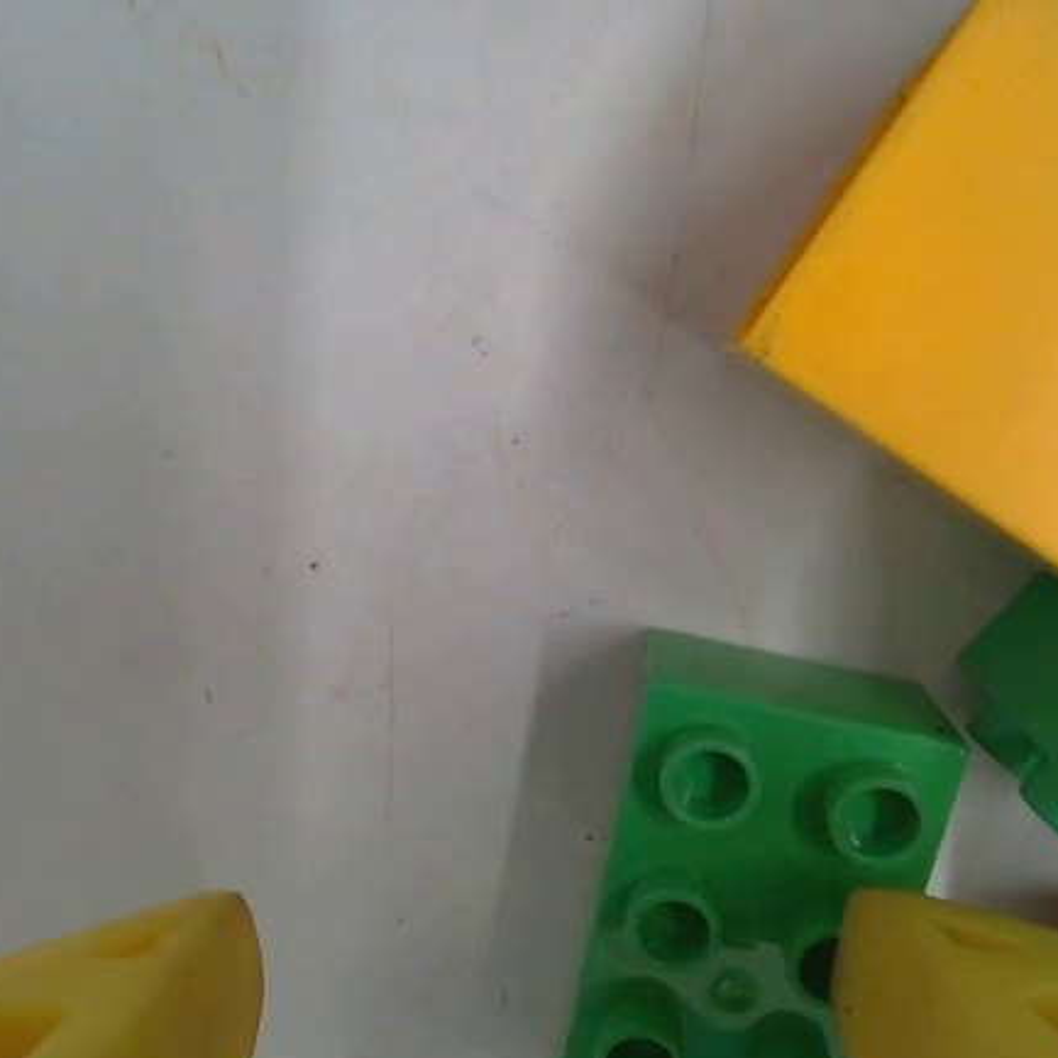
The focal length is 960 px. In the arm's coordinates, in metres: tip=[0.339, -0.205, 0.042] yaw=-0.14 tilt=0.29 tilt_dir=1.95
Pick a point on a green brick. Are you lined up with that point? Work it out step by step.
Green brick: at (792, 783)
Going straight down, the gripper lands at: (576, 828)
Gap right in the picture ≈ 0.023 m
Gap up in the picture ≈ 0.014 m
Picture right, in the arm's axes = (cos(yaw), sin(yaw)) = (cos(-0.14), sin(-0.14)) = (0.990, -0.140)
Picture up, in the arm's axes = (-sin(yaw), cos(yaw)) = (0.140, 0.990)
Move = gap right × picture right + gap up × picture up = 0.023 × (0.990, -0.140) + 0.014 × (0.140, 0.990) = (0.025, 0.011) m
New position = tip + move = (0.339, -0.205) + (0.025, 0.011) = (0.364, -0.194) m
Length of the move = √(0.025² + 0.011²) = 0.027 m
Lined up (within 0.02 m)? 0.027 ≥ 0.02, so no
